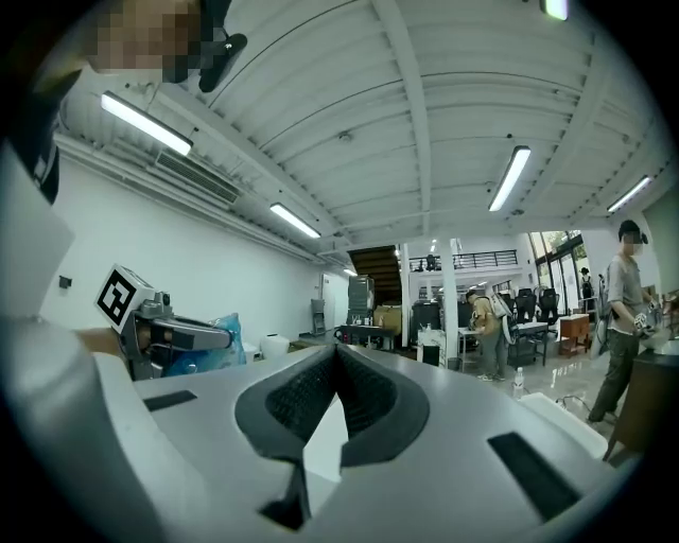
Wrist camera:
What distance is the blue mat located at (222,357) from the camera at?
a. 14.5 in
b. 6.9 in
b
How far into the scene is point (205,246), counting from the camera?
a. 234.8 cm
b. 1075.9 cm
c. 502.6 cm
a
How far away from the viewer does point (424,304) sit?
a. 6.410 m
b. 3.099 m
b
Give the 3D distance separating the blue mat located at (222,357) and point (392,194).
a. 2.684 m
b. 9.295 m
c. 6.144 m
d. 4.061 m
a
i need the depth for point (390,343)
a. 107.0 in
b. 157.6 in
a
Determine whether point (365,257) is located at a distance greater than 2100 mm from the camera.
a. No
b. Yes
b
